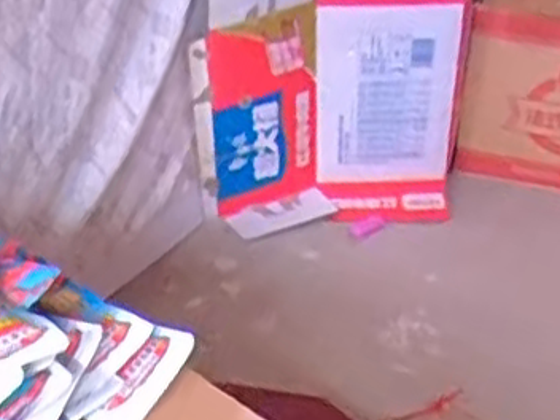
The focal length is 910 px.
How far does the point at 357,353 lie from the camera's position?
4.854 ft

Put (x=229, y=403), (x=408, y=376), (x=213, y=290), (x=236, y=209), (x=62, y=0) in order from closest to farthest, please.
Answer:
(x=229, y=403)
(x=62, y=0)
(x=408, y=376)
(x=213, y=290)
(x=236, y=209)

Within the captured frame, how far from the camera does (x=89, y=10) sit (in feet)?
4.410

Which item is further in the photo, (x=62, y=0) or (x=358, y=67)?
(x=358, y=67)

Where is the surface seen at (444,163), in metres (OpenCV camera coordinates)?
(0.336, -0.096, 1.851)

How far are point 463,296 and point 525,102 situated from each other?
1.390ft

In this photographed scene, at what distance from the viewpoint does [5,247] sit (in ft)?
2.415

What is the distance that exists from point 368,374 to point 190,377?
32.60 inches

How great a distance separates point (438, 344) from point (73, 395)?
37.35 inches

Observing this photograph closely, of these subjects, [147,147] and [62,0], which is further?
[147,147]

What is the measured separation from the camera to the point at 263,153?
177.8 cm

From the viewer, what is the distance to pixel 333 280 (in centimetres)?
156.9

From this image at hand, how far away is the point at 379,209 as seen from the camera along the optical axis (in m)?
1.847

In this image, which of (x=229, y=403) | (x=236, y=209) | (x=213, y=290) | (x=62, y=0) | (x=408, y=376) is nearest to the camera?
(x=229, y=403)

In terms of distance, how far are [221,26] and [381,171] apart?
0.479 metres

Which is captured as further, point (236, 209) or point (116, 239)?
point (236, 209)

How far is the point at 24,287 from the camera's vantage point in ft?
2.233

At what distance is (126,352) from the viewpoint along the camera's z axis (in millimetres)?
679

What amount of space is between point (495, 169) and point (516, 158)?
0.048 metres

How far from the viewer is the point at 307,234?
168.0cm

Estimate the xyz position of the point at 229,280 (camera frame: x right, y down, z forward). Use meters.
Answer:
(-0.089, 0.126, 1.620)

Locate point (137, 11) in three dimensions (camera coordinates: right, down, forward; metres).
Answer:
(-0.224, -0.312, 1.446)

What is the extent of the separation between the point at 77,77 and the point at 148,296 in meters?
0.444
